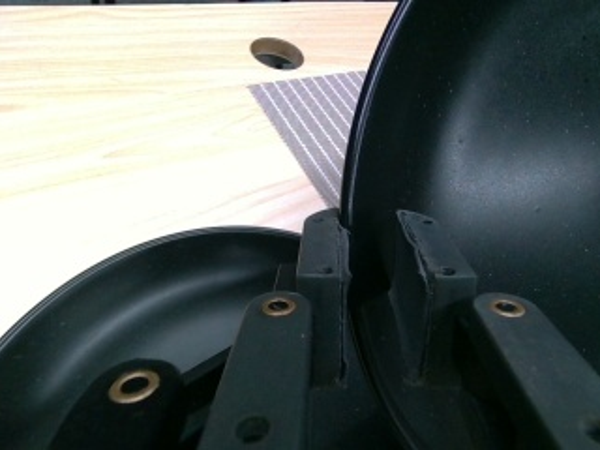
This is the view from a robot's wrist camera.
1. 34 cm: is the bowl located at x=537, y=160 farther than that from the camera? Yes or no?
No.
2. Tell me if the spot at pixel x=441, y=364 is beyond 5 cm from the camera. Yes or no?
Yes.
3. Seen from the camera, which is farther off, the spot at pixel x=548, y=237 or the spot at pixel x=465, y=282?
The spot at pixel x=548, y=237.
4. Which is nearer to the camera, would you say: the spot at pixel x=452, y=171 or the spot at pixel x=270, y=180?
The spot at pixel x=452, y=171.
